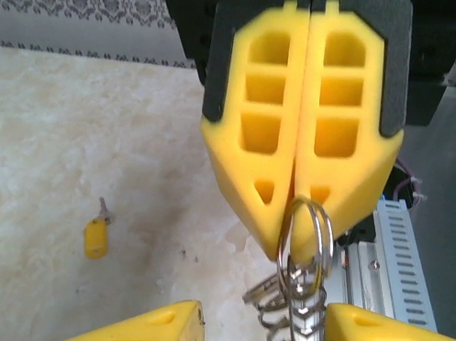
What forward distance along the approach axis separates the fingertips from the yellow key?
Around 10.2 in.
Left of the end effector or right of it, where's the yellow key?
Left.
